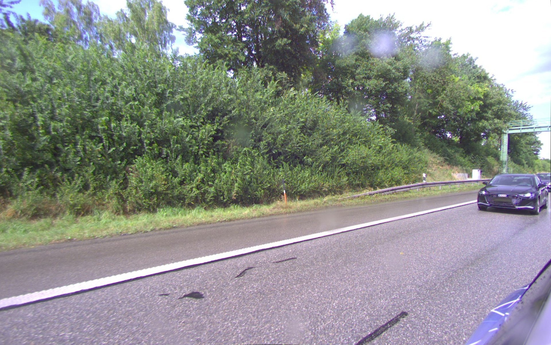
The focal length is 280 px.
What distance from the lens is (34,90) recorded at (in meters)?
8.99

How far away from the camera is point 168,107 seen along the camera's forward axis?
482 inches

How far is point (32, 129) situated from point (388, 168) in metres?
20.7

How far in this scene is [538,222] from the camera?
819cm

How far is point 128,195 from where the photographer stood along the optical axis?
9.57m

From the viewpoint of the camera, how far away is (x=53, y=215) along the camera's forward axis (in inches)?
327

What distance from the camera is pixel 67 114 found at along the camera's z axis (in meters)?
9.00

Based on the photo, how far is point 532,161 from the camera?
69.6 metres

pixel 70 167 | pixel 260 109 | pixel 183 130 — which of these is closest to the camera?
pixel 70 167

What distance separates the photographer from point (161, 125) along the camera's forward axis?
35.4 ft

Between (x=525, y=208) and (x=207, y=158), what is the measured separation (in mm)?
11680

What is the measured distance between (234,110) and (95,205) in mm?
7554

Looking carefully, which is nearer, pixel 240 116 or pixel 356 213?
pixel 356 213

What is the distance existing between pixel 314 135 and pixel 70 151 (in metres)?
12.2

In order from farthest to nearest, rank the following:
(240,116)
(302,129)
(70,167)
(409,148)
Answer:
1. (409,148)
2. (302,129)
3. (240,116)
4. (70,167)

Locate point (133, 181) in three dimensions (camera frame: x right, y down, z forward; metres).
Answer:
(-4.52, 0.39, 9.33)

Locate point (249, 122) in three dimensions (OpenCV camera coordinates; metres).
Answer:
(-1.10, -2.23, 14.19)

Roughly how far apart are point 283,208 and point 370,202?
18.1 feet

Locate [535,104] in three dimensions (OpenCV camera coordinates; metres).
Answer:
(52.40, -12.30, 56.59)

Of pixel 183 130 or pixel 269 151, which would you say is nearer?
pixel 183 130

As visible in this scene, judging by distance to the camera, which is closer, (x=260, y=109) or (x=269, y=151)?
(x=269, y=151)

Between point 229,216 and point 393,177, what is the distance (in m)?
16.8

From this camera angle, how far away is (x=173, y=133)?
1153 centimetres
